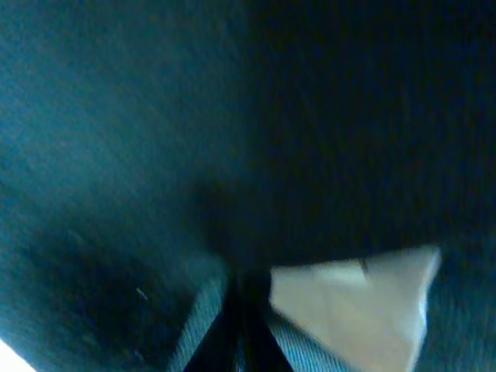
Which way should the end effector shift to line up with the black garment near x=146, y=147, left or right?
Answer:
left
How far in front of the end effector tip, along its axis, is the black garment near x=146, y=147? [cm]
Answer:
4.0 centimetres ahead.
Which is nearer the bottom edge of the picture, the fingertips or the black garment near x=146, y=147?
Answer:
The fingertips are closer to the bottom edge than the black garment near x=146, y=147.
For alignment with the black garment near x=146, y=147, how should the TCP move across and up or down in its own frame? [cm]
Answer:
Move the gripper 3.0 centimetres to the left and 3.8 centimetres up.
